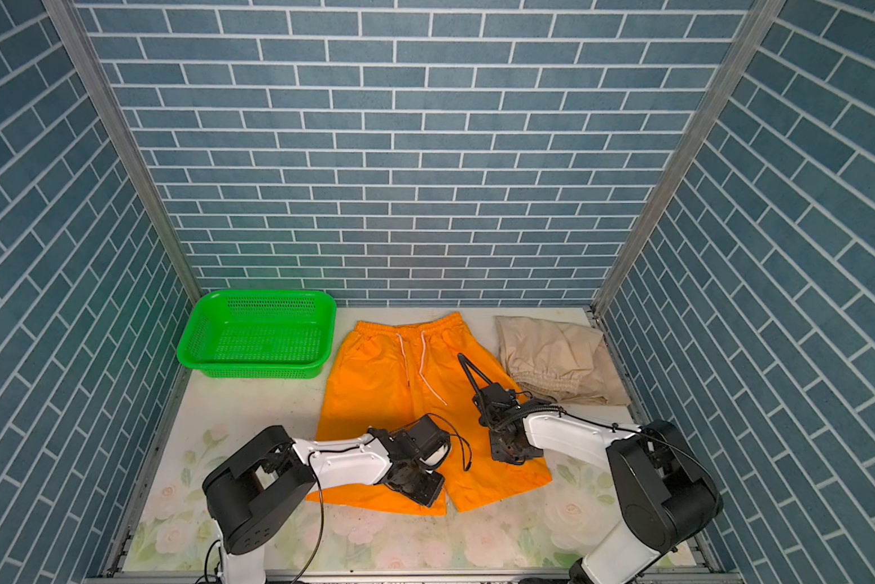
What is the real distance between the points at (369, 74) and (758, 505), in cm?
107.0
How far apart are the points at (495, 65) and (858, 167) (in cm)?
57.9
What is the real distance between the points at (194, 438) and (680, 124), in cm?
128.7
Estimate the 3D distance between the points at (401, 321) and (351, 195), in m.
0.389
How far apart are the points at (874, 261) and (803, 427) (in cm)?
26.3
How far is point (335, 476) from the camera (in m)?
0.558
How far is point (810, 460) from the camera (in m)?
0.648
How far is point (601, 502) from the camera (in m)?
0.882
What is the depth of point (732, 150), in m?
0.807
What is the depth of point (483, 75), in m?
0.808
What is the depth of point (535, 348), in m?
1.097
